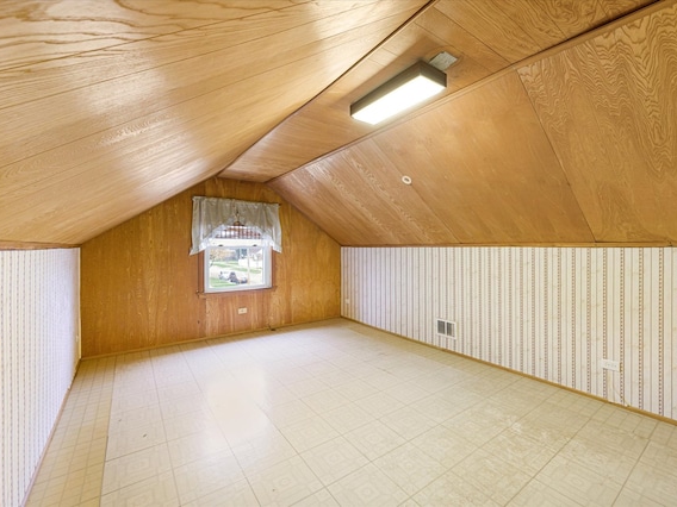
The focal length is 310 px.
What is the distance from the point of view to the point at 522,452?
2012mm

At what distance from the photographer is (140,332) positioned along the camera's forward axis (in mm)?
4214

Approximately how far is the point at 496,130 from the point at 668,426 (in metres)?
2.58

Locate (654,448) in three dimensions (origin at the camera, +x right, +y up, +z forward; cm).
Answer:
(215, -132, 203)

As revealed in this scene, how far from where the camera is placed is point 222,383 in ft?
10.4

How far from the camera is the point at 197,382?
3.21 m

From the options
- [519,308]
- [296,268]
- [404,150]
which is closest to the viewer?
[404,150]

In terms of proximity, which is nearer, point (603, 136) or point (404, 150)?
point (603, 136)

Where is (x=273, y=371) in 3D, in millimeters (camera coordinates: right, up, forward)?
(-705, -1299, 3437)

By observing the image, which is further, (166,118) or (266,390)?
(266,390)

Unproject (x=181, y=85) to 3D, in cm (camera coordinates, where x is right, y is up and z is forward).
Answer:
(-49, 53, 100)

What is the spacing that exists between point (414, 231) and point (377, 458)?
2708 mm

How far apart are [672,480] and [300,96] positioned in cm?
319

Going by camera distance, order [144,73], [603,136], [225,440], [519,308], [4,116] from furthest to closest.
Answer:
[519,308]
[225,440]
[603,136]
[144,73]
[4,116]

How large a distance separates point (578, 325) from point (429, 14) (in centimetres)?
293

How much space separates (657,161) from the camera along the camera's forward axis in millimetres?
1804

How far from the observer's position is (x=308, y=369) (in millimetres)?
3487

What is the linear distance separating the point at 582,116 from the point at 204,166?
294 cm

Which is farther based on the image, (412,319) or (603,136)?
(412,319)

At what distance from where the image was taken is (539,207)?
8.55 feet

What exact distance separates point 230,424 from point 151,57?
8.23 ft

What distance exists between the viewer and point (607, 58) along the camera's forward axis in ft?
4.78

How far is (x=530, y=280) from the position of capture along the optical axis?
3.18 meters
